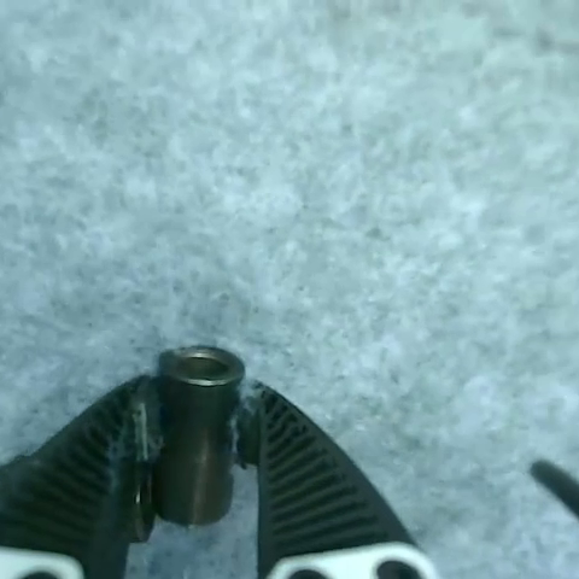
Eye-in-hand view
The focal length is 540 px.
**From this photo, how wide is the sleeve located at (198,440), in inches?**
0.6 in.

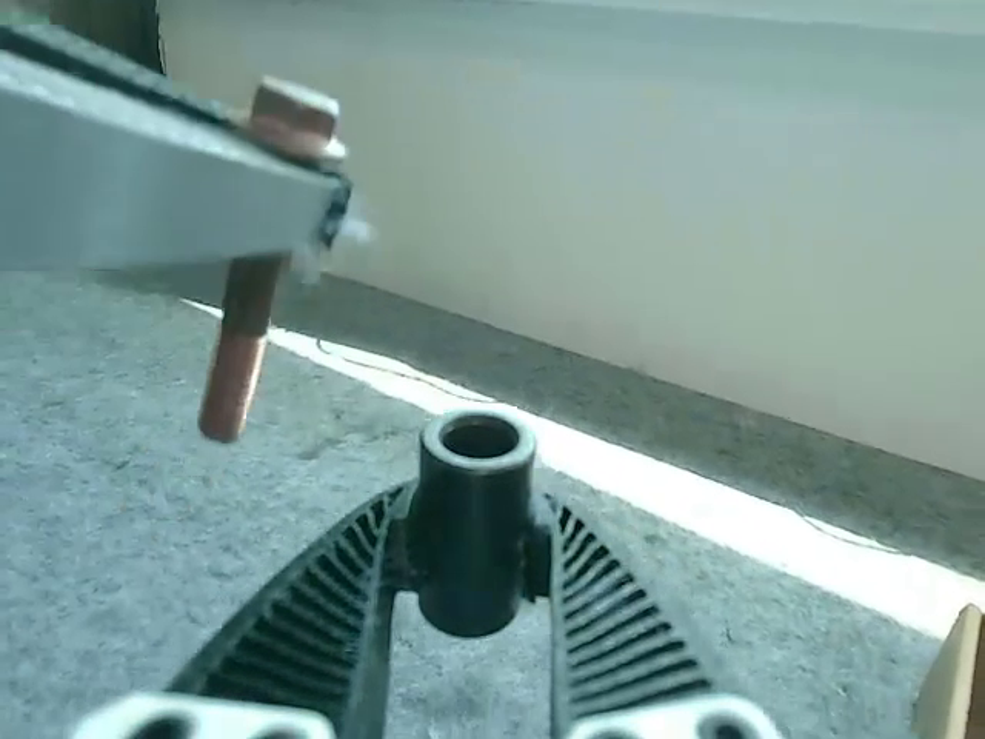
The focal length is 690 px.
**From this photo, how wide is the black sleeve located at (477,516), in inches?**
0.8 in.

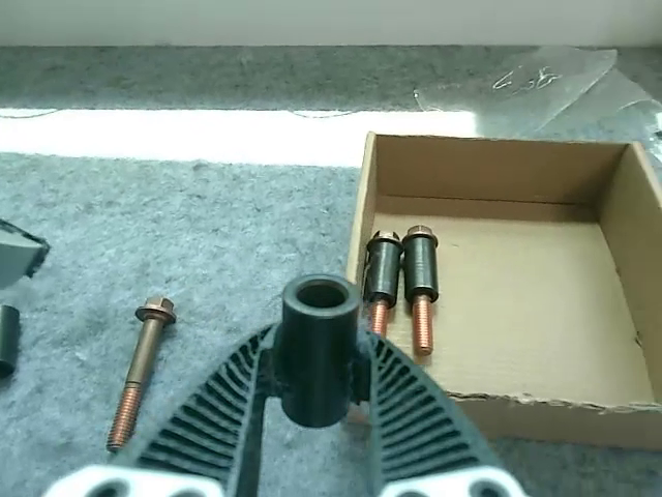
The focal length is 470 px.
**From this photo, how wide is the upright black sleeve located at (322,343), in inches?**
0.8 in.

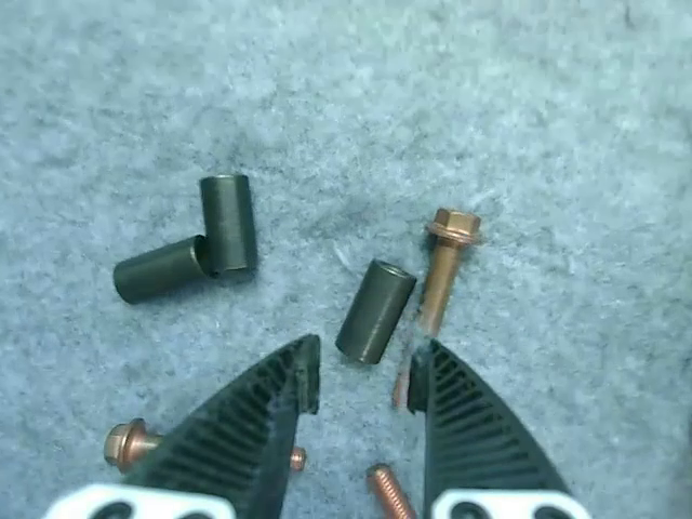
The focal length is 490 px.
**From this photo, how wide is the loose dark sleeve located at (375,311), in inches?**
0.7 in.

